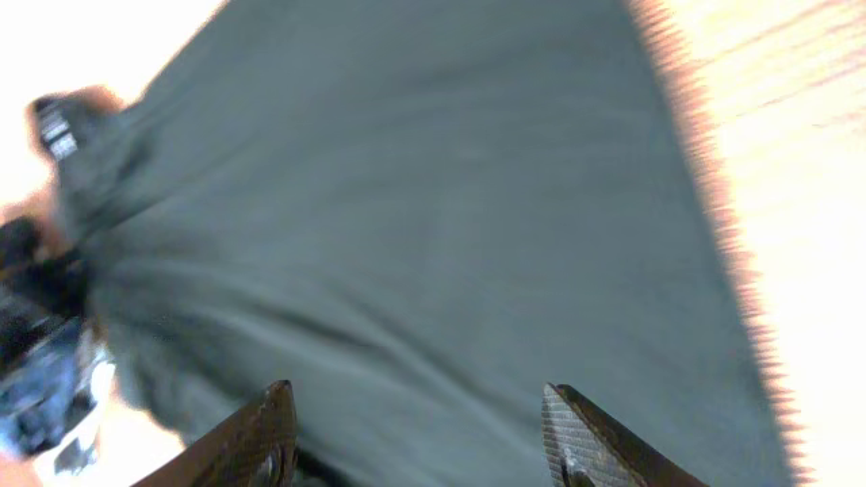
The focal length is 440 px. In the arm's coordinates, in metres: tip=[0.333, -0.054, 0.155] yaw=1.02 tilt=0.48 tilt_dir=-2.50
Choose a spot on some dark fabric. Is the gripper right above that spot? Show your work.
Dark fabric: pixel (383, 217)
Going straight down, the gripper lands at: (563, 238)
Error right in the picture ≈ -0.116 m
Error up in the picture ≈ 0.002 m
Picture right, in the arm's axes = (cos(yaw), sin(yaw)) = (cos(1.02), sin(1.02)) = (0.523, 0.852)
Picture up, in the arm's axes = (-sin(yaw), cos(yaw)) = (-0.852, 0.523)
Move = error right × picture right + error up × picture up = -0.116 × (0.523, 0.852) + 0.002 × (-0.852, 0.523) = (-0.062, -0.098) m
Goal = tip + move = (0.333, -0.054) + (-0.062, -0.098) = (0.271, -0.152) m
Length of the move = √((-0.062)² + (-0.098)²) = 0.116 m
Lined up (within 0.02 m)? 0.116 ≥ 0.02, so no
